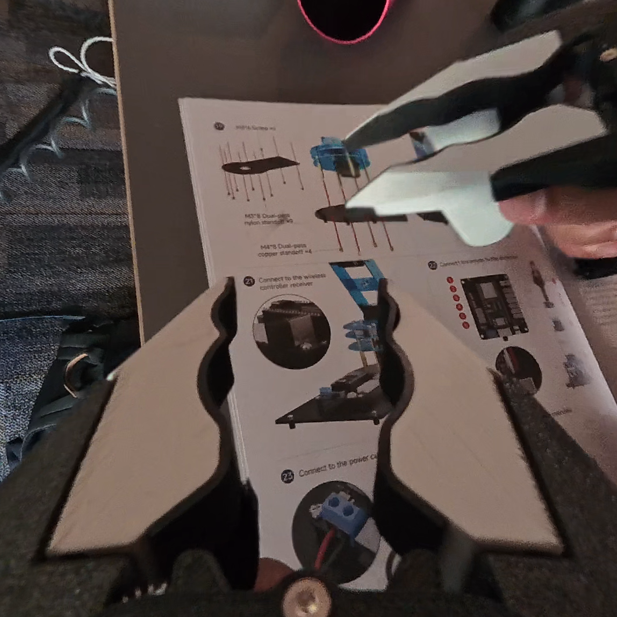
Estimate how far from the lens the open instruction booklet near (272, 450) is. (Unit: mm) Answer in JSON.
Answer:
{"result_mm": 169}
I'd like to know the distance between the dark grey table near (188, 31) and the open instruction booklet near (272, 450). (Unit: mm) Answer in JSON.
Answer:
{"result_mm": 231}
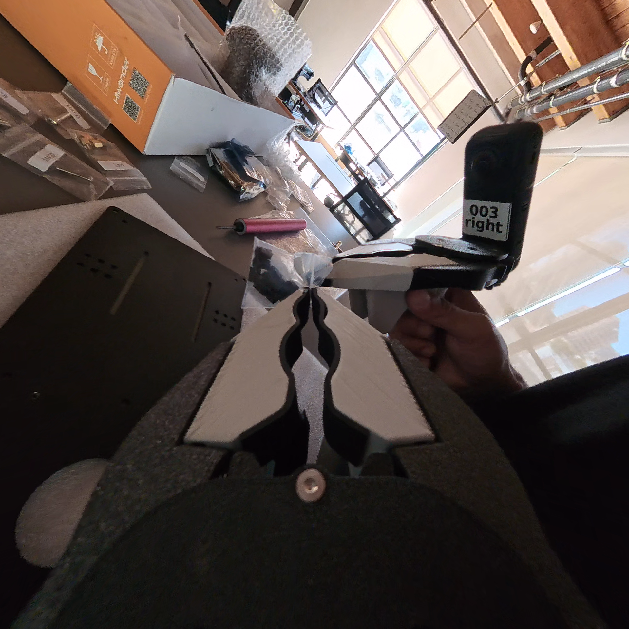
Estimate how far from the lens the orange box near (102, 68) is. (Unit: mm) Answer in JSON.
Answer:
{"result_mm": 247}
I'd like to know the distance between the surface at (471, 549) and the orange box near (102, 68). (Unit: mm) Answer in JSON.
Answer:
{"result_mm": 406}
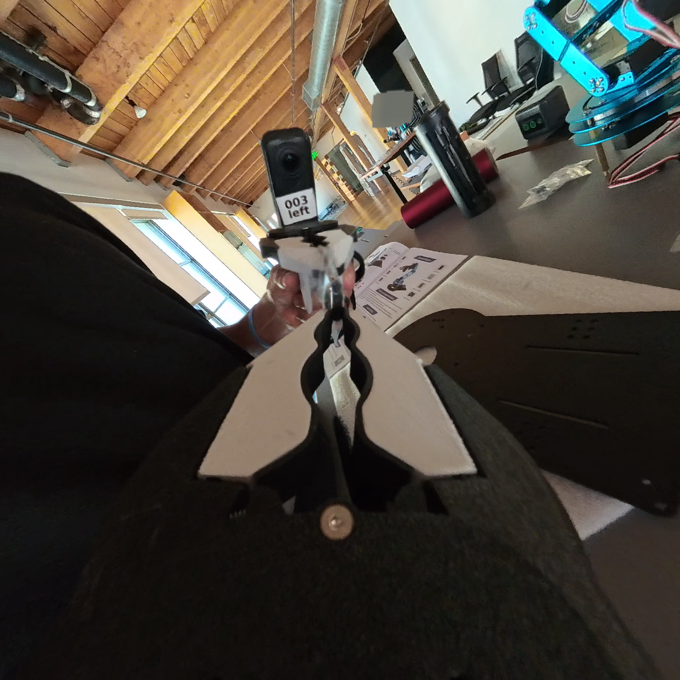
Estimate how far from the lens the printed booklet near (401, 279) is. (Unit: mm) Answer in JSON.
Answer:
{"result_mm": 536}
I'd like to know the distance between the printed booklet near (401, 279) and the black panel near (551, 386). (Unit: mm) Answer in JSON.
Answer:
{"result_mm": 365}
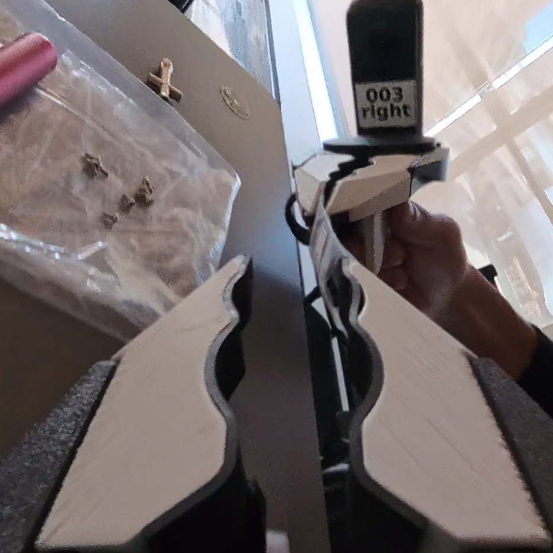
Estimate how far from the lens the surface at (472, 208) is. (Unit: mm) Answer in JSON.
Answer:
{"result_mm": 2239}
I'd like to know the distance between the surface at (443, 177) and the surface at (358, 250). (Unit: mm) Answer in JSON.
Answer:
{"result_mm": 63}
